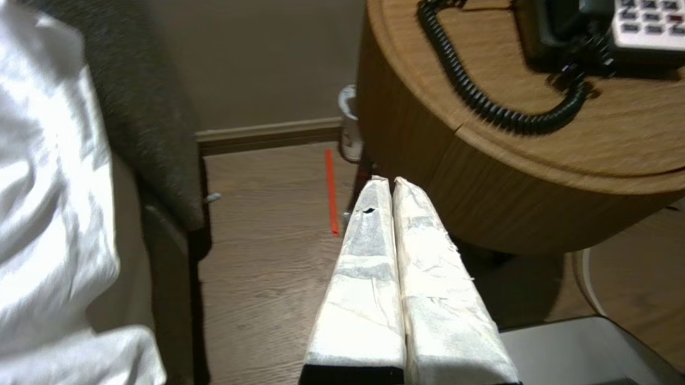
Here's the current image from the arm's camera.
Euclidean distance the handset at pixel (563,14) to the keys at pixel (651,5): 0.105 meters.
viewer distance to the handset at pixel (563,14): 0.335 meters.
dist the surface at (643,64) to the surface at (684,308): 0.798 meters.
spatial distance the surface at (441,105) to the surface at (537,26): 0.110 meters.
3D dist the surface at (5,146) to the surface at (252,76): 0.554 meters.
depth of the keys at pixel (651,5): 0.365 meters.
more remote of the surface at (5,146) and the surface at (252,76): The surface at (252,76).
the surface at (643,64) distance to camera: 0.372 meters.
